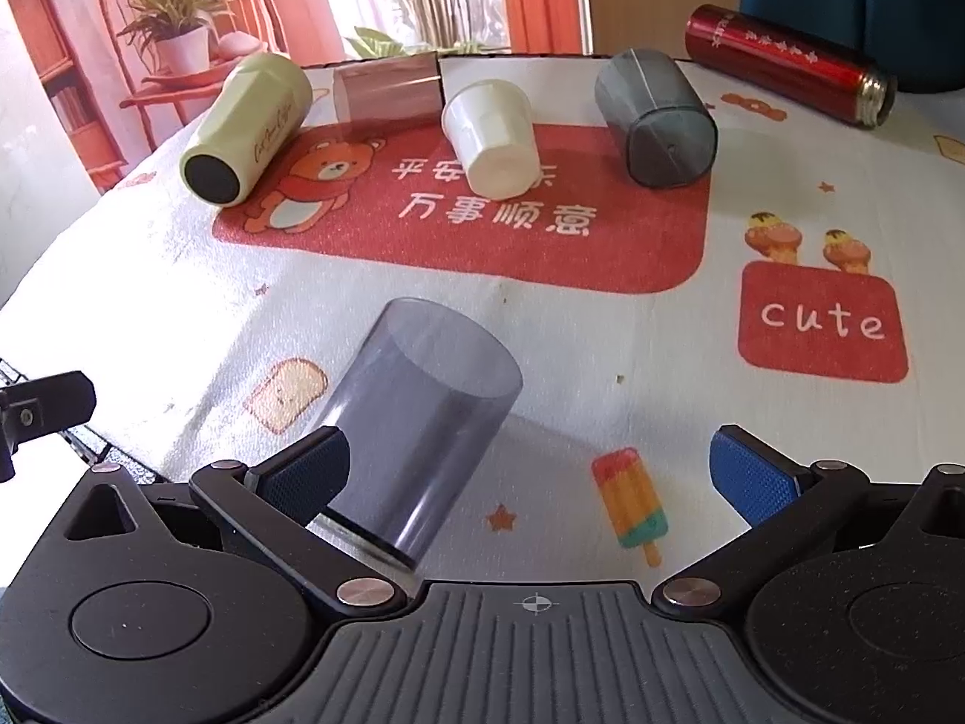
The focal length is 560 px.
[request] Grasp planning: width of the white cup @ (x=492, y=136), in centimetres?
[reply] 5.6 cm
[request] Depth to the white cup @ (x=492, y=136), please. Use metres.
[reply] 0.338 m
